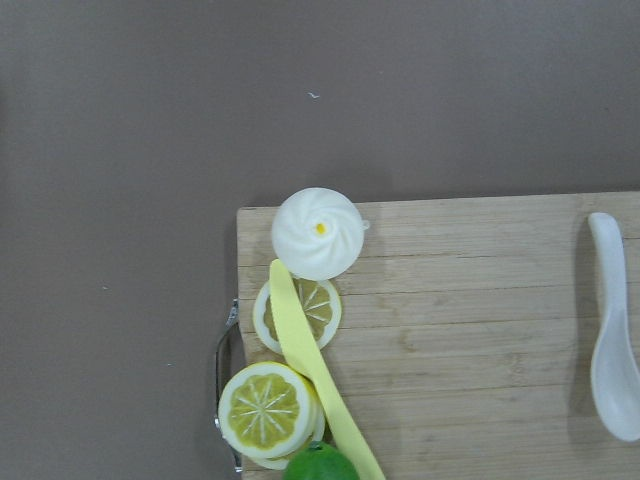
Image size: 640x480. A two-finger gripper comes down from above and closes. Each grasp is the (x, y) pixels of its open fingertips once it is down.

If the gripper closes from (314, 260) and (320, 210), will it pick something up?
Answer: No

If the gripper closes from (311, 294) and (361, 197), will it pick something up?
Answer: Yes

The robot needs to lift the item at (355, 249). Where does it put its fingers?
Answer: [[260, 214], [374, 256]]

